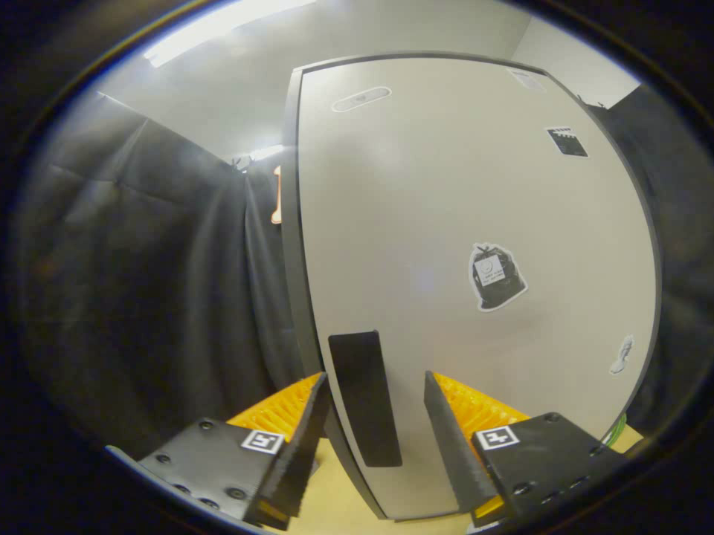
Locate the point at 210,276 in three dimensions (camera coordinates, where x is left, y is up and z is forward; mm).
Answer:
(489, -27, 710)

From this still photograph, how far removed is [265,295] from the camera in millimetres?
866

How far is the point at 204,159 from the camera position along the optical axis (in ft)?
2.430

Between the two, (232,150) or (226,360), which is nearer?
(226,360)

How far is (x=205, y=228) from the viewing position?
2.400 feet

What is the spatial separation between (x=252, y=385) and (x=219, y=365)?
0.530 feet

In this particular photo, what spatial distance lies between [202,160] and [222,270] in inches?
20.40

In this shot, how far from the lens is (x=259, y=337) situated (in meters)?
0.839

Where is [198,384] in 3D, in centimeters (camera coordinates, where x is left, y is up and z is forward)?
(45.9, -36.5, 50.1)

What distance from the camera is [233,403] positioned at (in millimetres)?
579

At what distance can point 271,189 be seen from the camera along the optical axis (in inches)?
38.26

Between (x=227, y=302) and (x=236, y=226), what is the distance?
14.39 inches

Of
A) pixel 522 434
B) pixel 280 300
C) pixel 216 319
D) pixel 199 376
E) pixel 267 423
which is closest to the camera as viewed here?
pixel 522 434

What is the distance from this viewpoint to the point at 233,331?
0.728m

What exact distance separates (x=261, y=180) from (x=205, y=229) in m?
0.409

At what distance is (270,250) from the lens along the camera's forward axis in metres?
0.901

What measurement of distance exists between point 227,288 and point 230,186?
512 millimetres

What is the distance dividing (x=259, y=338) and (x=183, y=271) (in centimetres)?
40.8

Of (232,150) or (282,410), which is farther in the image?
(232,150)

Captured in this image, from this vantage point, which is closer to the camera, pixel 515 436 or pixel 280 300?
pixel 515 436

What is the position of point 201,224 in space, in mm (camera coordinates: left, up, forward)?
(545, 177, 712)

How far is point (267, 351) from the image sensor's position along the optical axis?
825 millimetres

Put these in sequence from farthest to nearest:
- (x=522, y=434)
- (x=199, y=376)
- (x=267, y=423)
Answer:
(x=199, y=376)
(x=267, y=423)
(x=522, y=434)
